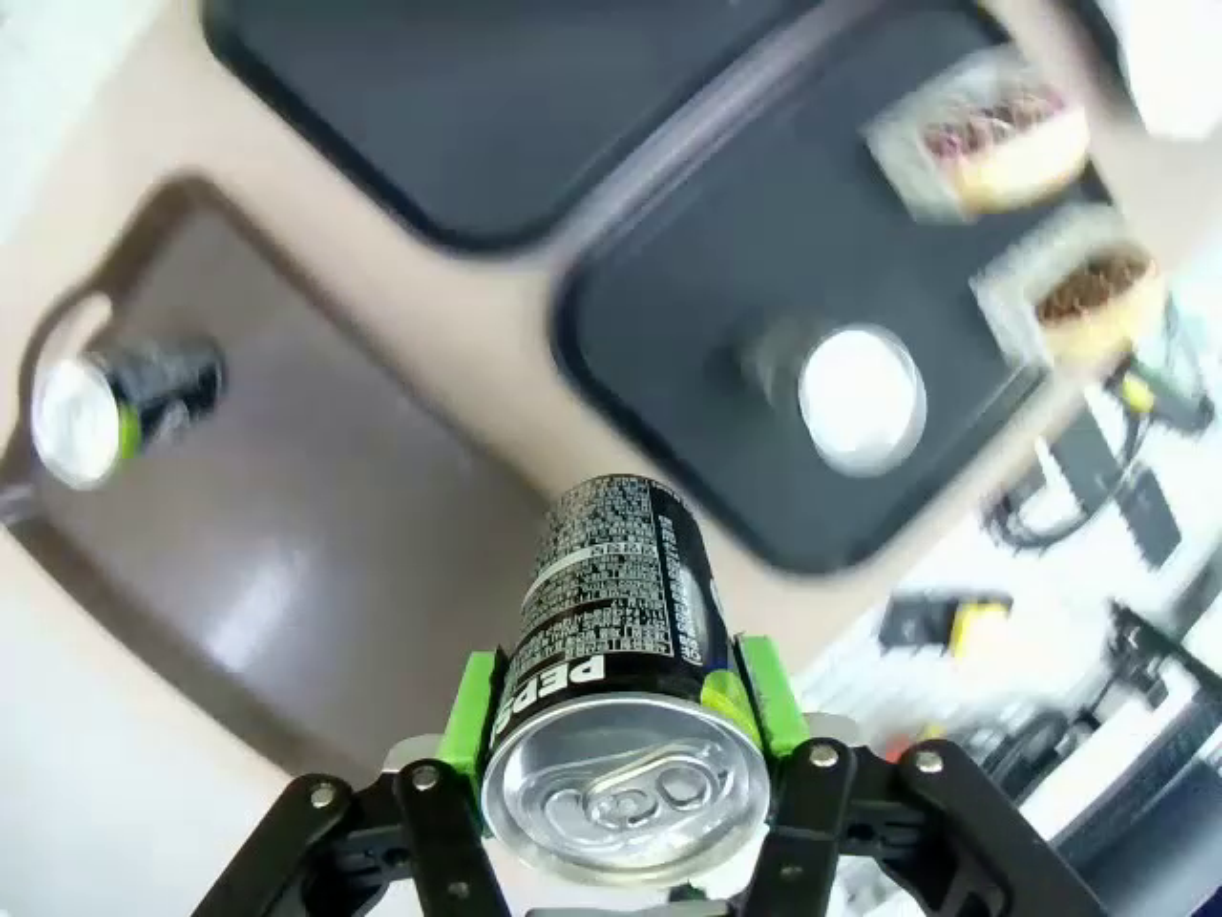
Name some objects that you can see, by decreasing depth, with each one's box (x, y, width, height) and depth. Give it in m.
black cable: [981, 709, 90, 88], 0.680 m
black electronic device: [878, 590, 136, 61], 0.613 m
black electronic device: [1117, 468, 65, 101], 0.612 m
black cable: [985, 409, 166, 143], 0.590 m
black electronic device: [1050, 407, 75, 107], 0.582 m
black electronic device: [1106, 344, 110, 93], 0.533 m
black electronic device: [1111, 604, 111, 109], 0.502 m
brown plastic tray: [0, 181, 542, 600], 0.387 m
black plastic tray: [554, 0, 552, 573], 0.345 m
black plastic tray: [204, 0, 607, 250], 0.313 m
wrapped donut: [972, 204, 197, 161], 0.299 m
wrapped donut: [865, 46, 223, 176], 0.261 m

